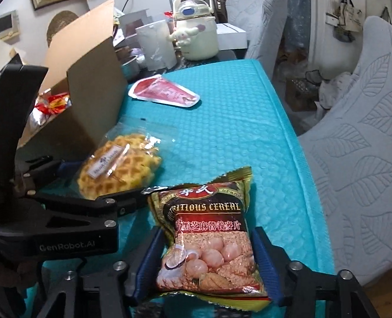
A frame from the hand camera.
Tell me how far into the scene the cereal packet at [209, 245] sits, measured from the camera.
8.5 cm or so.
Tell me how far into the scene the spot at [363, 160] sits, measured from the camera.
24.8 cm or so.
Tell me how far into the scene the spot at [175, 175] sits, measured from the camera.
16.6 cm or so.
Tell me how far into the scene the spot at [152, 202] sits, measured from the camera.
11.5 cm or so.
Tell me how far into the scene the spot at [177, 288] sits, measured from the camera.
7.4 cm or so.
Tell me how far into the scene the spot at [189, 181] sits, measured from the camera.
15.8 cm or so.
